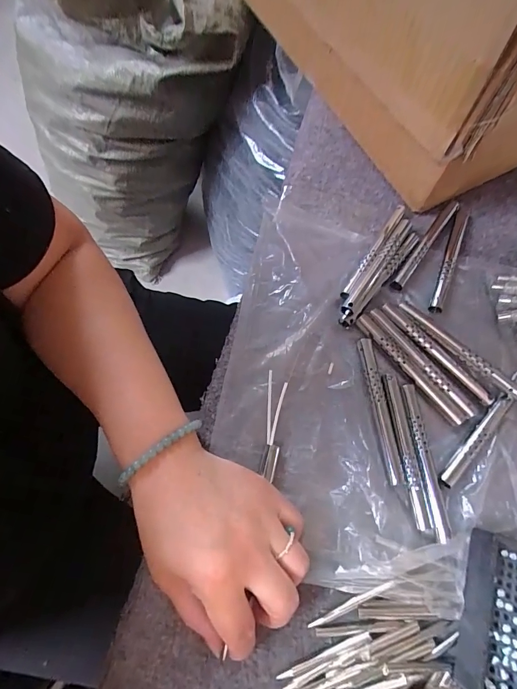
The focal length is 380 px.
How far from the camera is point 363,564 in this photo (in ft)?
0.814

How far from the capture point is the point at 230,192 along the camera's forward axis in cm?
78.7

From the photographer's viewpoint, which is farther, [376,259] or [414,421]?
[376,259]

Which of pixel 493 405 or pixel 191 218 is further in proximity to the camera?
pixel 191 218

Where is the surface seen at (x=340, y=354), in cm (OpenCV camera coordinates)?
(6.6, 0.8, 30.3)

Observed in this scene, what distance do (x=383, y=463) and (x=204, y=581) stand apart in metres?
0.147

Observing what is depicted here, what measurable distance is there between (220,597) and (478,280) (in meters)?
0.313

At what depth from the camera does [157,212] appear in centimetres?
89.4

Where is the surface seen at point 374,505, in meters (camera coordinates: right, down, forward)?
(0.081, 0.113, 0.263)

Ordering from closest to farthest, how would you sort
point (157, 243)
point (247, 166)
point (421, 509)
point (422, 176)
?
point (421, 509) → point (422, 176) → point (247, 166) → point (157, 243)

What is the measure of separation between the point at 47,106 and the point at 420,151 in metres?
0.663

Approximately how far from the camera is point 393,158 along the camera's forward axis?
35.1 centimetres

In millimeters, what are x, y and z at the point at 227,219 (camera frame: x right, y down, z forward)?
(-70, -279, 841)

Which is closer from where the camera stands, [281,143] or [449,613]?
[449,613]

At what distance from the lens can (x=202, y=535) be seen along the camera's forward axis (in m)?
0.208

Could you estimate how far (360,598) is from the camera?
0.792 feet

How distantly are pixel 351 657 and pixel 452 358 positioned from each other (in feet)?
0.700

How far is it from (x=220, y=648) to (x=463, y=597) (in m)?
0.156

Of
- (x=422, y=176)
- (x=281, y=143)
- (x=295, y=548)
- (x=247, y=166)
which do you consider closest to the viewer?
(x=295, y=548)

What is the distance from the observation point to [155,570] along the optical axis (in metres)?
0.218

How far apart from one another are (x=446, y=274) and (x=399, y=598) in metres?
0.251

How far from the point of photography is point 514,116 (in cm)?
26.2

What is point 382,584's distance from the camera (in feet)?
0.796
